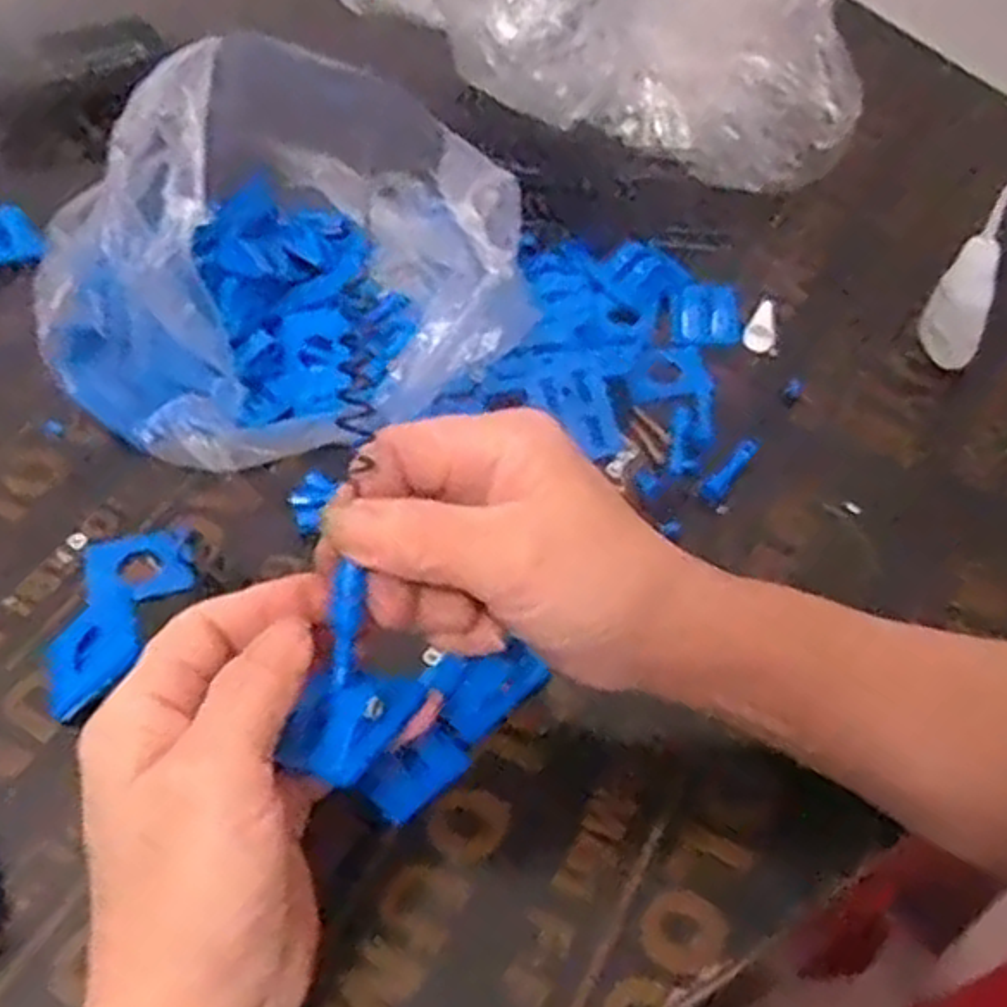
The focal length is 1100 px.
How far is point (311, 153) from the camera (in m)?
0.41
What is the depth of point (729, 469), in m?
0.49
